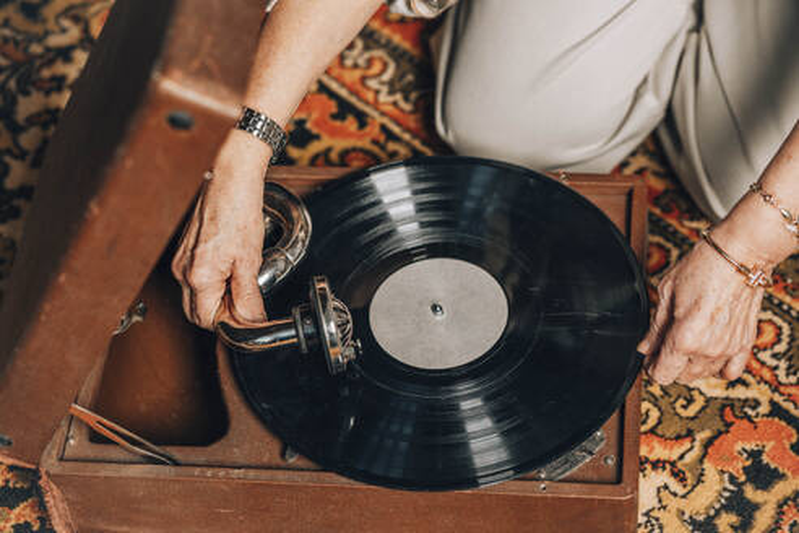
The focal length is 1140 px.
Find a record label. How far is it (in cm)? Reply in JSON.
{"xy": [439, 314], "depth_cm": 81.9}
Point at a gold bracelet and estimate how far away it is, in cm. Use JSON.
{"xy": [747, 272], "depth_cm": 78.2}
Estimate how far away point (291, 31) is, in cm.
82.3
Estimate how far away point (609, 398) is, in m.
0.761
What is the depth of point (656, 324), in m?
0.801
